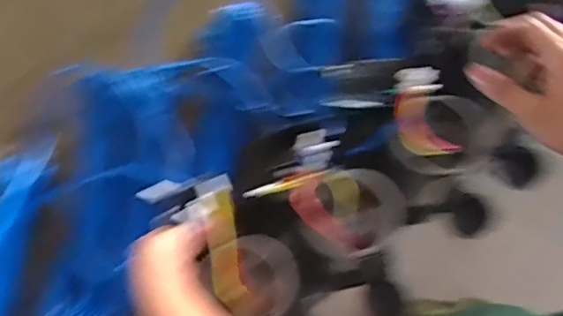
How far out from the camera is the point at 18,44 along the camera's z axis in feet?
4.195

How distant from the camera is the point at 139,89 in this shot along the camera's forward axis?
2.418ft

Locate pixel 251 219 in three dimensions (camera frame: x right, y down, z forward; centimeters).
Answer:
(-3.4, 6.9, 59.3)

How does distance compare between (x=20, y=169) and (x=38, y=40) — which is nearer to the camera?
(x=20, y=169)

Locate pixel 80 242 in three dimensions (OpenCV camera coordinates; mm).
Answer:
(-258, 108, 672)

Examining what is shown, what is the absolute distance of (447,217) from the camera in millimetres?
711

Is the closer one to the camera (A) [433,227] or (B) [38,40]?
(A) [433,227]

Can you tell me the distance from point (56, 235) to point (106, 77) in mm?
229

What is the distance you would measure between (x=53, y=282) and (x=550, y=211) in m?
0.635

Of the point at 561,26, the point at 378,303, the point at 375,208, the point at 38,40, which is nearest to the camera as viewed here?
the point at 561,26

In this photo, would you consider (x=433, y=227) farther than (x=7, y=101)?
No

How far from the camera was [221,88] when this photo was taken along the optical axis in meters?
0.732

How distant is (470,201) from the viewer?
697 mm

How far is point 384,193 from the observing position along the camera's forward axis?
53.8cm

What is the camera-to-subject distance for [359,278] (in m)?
0.668

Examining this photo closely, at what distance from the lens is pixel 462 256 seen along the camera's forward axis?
71.7cm

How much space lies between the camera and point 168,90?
2.389 ft

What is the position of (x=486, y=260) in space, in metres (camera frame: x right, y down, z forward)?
(0.277, 0.139, 0.707)

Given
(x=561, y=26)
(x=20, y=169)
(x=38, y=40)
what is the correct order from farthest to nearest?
(x=38, y=40)
(x=20, y=169)
(x=561, y=26)

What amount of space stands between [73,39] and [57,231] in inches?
30.14

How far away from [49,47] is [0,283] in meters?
0.811

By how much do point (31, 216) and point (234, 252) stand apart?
31.2 cm

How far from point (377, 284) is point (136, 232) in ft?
1.011
